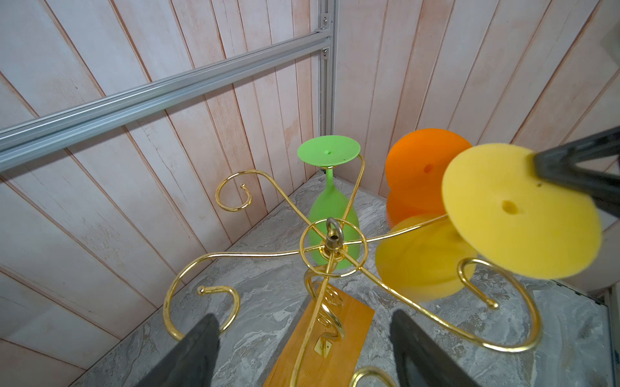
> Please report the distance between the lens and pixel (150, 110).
~0.316 m
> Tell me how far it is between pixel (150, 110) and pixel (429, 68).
~0.542 m
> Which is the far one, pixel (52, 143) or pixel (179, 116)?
Pixel (179, 116)
